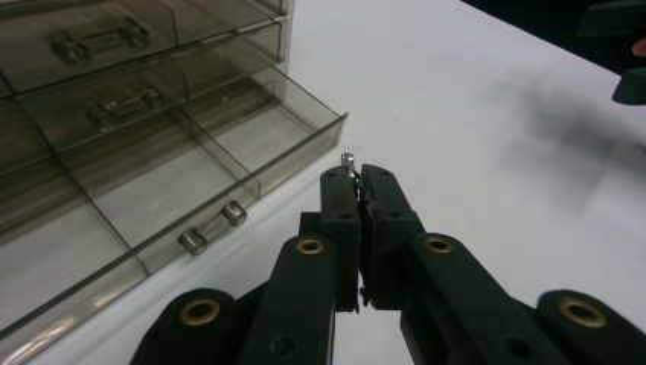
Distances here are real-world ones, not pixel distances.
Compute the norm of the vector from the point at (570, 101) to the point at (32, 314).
462 mm

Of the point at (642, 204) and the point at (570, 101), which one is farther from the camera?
the point at (570, 101)

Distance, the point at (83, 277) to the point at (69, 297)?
34 mm

